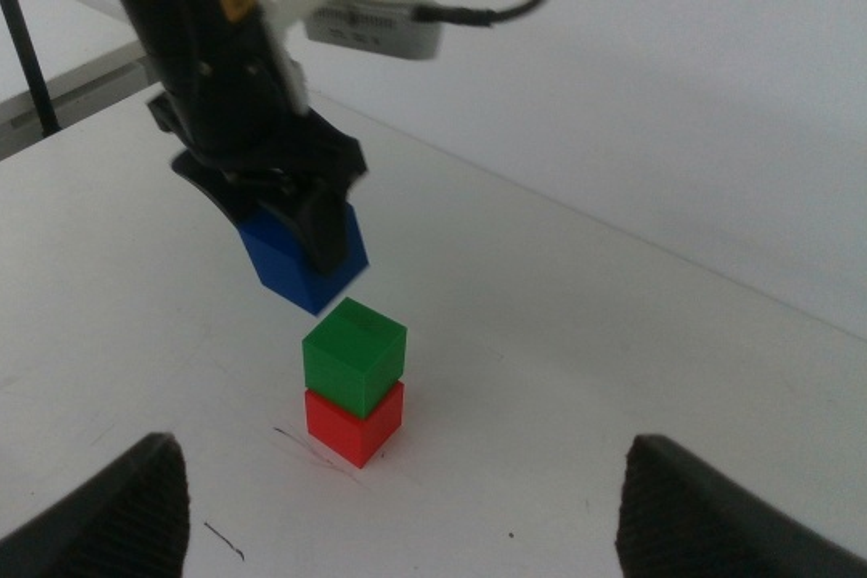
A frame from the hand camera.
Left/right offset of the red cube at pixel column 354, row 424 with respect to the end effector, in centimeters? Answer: 1.6 to the left
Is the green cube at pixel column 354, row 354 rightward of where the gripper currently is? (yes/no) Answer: no
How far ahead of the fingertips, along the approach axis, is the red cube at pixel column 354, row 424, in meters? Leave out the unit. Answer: 0.320
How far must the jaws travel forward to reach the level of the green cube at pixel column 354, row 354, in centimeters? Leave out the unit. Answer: 30.7
